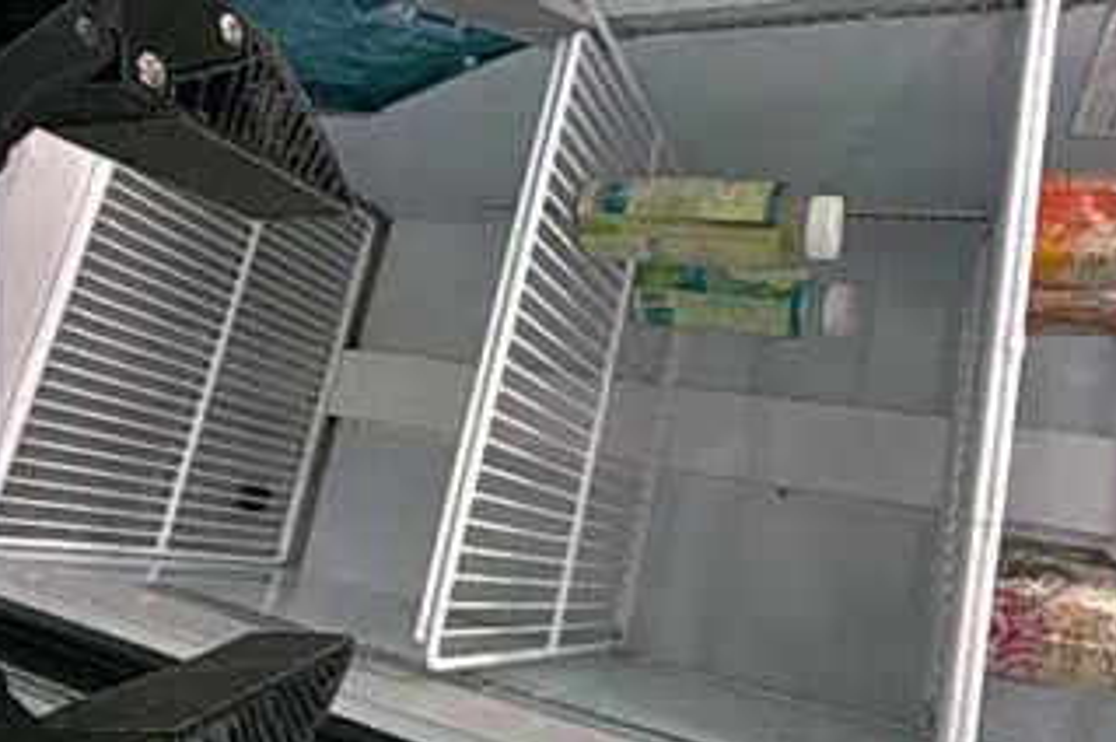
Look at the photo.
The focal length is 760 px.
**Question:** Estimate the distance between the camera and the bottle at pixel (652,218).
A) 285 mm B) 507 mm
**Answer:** B)

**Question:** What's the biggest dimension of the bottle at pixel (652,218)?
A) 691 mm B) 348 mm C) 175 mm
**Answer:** C)

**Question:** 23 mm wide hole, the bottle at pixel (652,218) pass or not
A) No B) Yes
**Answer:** A)

